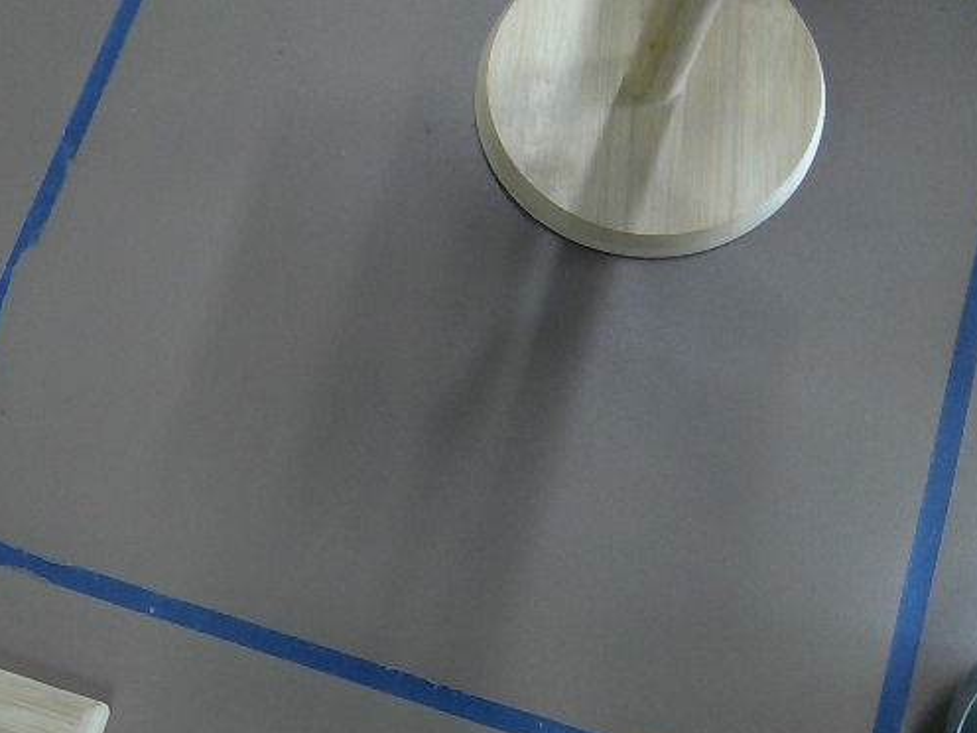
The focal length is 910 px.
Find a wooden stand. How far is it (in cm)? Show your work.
Pixel: (652, 125)
Edge pixels: (479, 128), (820, 128)
Span in the image = 820 - 479 = 341 px
Physical span ≈ 14.5 cm
Depth = focal length * physical span / span in the image = 910 * 14.5 / 341 = 38.7 cm
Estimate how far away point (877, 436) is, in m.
0.37
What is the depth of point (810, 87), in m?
0.39
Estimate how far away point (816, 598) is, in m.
0.36
